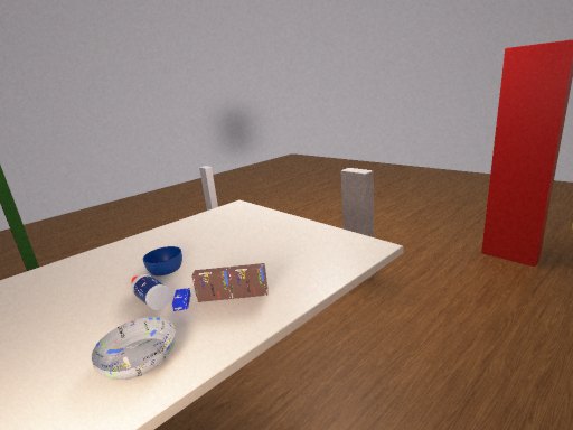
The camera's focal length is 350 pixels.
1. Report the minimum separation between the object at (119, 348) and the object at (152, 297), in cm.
8 cm
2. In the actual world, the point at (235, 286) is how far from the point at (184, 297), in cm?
14 cm
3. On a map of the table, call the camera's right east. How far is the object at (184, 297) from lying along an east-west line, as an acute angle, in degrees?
81°
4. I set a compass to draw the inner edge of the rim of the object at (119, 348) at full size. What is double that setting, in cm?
17 cm
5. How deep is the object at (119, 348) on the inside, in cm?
4 cm
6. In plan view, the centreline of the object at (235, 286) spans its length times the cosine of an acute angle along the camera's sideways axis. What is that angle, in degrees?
3°
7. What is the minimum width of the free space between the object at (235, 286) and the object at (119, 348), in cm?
13 cm
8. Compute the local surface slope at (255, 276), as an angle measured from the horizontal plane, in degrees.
90°
